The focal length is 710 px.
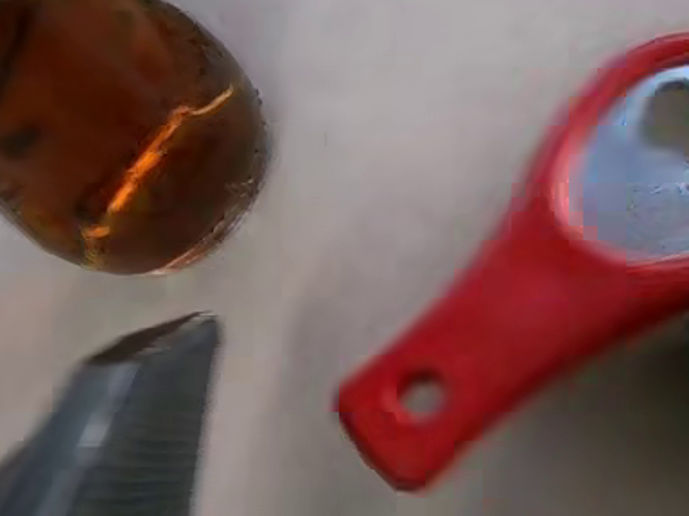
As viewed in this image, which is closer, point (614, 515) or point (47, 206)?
point (614, 515)

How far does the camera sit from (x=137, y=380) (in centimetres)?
7.5

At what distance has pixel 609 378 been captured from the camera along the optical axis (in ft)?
0.315

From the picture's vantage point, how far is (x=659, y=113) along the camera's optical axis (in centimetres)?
10.5

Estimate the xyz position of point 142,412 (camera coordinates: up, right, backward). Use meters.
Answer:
(-0.016, -0.021, -0.075)

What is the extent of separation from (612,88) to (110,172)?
87 millimetres

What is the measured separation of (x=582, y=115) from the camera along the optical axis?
109 mm

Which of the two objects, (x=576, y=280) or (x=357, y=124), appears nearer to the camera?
(x=576, y=280)

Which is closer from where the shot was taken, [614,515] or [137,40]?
[614,515]

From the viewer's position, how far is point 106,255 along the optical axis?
0.457 feet

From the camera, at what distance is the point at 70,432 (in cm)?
6.8

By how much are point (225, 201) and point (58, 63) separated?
0.041m

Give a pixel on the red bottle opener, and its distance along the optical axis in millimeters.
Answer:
[610,242], 97 millimeters

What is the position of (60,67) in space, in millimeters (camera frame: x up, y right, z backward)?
(30, -45, -115)

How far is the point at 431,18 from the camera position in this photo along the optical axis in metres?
0.144

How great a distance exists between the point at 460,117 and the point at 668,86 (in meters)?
0.037

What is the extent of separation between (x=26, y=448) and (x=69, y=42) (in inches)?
2.81

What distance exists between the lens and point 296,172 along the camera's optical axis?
0.144m
